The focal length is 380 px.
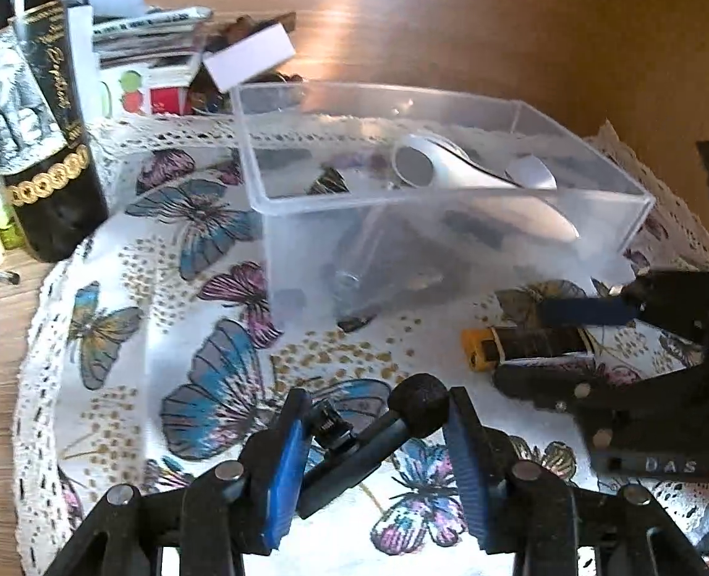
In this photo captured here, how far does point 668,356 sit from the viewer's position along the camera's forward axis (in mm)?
192

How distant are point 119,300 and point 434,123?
0.889 ft

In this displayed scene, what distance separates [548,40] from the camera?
1.221 ft

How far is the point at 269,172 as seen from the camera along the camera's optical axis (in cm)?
27.7

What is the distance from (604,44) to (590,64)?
43mm

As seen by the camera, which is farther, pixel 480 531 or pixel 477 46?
pixel 477 46

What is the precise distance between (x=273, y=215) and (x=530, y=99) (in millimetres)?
478

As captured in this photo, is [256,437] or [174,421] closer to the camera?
[256,437]

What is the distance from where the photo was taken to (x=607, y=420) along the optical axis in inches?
4.31

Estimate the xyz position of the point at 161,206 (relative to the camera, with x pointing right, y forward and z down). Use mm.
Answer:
(-126, 220, -53)

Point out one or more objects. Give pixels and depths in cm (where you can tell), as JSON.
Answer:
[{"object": "clear plastic box", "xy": [441, 207]}, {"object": "lighter", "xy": [527, 343], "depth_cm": 17.8}, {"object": "dark wine bottle", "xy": [33, 106]}]

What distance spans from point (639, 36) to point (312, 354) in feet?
1.79

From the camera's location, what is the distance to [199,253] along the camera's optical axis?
7.91 inches

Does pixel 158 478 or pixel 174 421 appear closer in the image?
pixel 158 478

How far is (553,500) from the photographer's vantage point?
6.0cm

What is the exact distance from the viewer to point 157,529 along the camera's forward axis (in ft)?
0.21

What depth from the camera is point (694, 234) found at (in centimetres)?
31.0

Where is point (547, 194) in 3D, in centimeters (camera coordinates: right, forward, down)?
(9.1, 16.1, -4.6)
